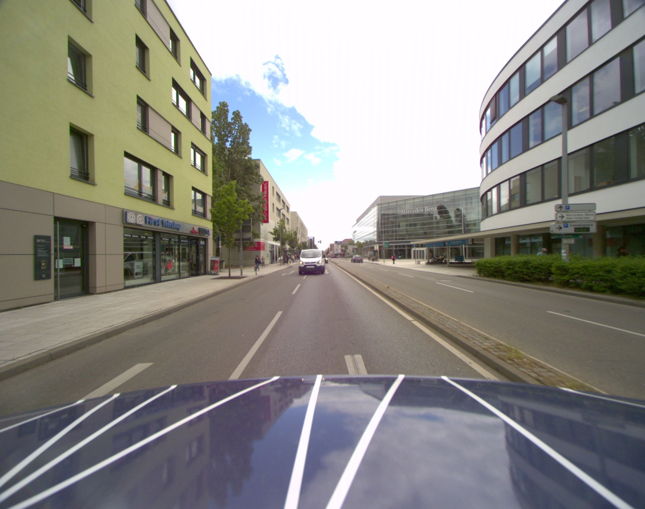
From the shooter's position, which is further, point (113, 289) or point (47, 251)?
point (113, 289)

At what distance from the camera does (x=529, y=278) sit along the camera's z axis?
11.4 m

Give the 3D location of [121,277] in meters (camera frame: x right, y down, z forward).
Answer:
(-8.60, 0.97, 10.29)

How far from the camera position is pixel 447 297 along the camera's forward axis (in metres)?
9.82

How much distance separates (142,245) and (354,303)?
17838 mm

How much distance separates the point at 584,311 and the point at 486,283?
6.66 metres

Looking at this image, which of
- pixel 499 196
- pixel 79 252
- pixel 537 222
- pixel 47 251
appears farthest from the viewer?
pixel 499 196

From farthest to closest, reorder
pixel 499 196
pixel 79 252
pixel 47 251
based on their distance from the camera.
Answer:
pixel 499 196, pixel 79 252, pixel 47 251

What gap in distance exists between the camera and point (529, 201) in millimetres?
16518

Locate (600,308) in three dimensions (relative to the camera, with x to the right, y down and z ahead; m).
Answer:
(9.05, 1.76, 7.99)

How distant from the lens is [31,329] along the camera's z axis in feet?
18.5

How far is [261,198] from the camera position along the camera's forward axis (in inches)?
1244

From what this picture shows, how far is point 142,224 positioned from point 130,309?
543 cm

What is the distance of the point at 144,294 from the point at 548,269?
17.7m

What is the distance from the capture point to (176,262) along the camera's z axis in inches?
592

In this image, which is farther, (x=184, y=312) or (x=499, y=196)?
(x=499, y=196)

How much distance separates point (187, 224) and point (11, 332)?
1066cm

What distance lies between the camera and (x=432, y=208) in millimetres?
61187

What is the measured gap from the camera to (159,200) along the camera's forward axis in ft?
42.0

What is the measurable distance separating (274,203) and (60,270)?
35944 mm

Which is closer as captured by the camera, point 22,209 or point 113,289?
point 22,209

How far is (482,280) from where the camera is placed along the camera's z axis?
15206 millimetres

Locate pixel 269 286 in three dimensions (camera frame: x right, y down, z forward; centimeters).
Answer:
(-289, 174, 1313)
